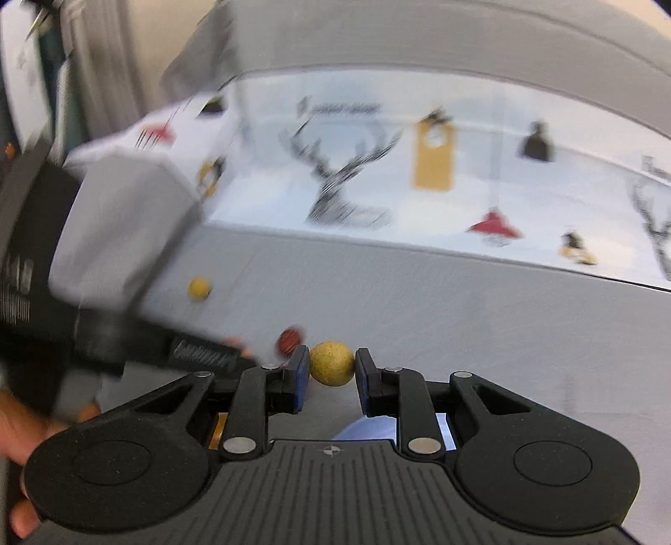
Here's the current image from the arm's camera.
In terms of distance to the camera, between the surface at [505, 309] and the surface at [477, 132] the larger belongs to the surface at [477, 132].
The estimated depth of the surface at [388, 26] from the camera is 36.0 cm.
In this image, the depth of the surface at [170, 234] is roughly 37.6 cm.
The distance between the camera and the surface at [477, 258] comes out to 37.7 cm.
Seen from the camera, the surface at [413, 279] lies at a depth of 35.6 cm.
The z-distance from the camera to the surface at [531, 240] is 39.0 cm.
